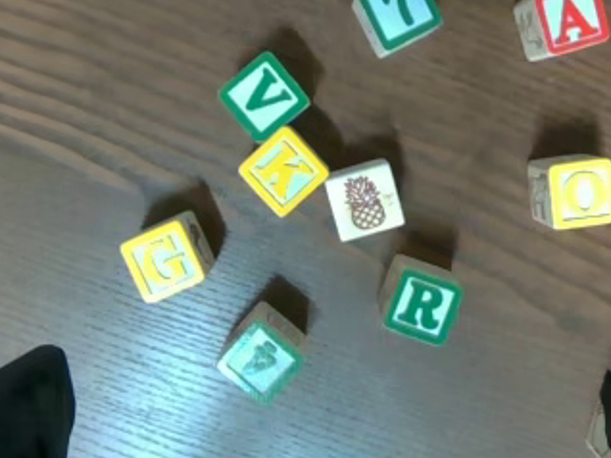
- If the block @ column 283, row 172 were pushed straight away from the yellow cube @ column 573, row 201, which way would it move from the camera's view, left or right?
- left
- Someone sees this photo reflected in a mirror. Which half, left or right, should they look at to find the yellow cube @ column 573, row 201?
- left
